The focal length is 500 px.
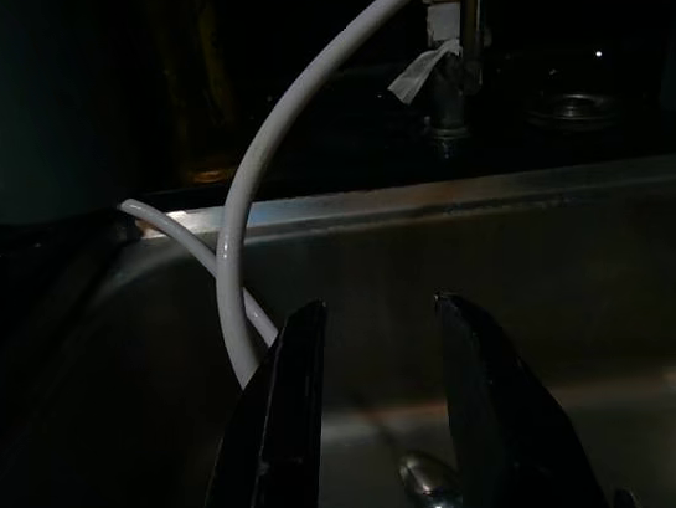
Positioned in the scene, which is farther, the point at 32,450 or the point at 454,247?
the point at 454,247

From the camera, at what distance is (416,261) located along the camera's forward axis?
0.363 metres

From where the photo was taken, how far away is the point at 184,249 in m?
0.339

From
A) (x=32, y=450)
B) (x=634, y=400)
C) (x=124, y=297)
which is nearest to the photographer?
(x=32, y=450)

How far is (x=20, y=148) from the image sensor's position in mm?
296

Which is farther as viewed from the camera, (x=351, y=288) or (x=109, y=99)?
(x=351, y=288)

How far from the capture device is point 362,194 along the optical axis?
14.05 inches

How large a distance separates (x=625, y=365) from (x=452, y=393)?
1.263 feet

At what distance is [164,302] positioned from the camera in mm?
331

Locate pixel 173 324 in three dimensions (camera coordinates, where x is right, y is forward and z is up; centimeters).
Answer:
(-11.0, 33.5, -4.7)

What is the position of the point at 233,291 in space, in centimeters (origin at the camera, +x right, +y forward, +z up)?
(-4.4, 21.1, -1.5)

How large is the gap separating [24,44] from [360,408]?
1.115 ft

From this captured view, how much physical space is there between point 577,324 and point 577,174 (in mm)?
119

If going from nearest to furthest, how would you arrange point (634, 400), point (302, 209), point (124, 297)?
point (124, 297) → point (302, 209) → point (634, 400)

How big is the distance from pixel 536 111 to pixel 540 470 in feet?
1.236

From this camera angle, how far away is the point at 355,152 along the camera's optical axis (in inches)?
15.29

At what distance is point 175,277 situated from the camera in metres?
0.333

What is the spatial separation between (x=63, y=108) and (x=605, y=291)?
0.394 meters

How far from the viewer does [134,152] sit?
13.73 inches

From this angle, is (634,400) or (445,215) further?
(634,400)

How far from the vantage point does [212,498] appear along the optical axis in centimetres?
6.3

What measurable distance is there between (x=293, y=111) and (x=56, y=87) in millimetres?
160

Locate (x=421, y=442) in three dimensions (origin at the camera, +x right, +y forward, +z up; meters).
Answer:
(0.067, 0.407, -0.152)
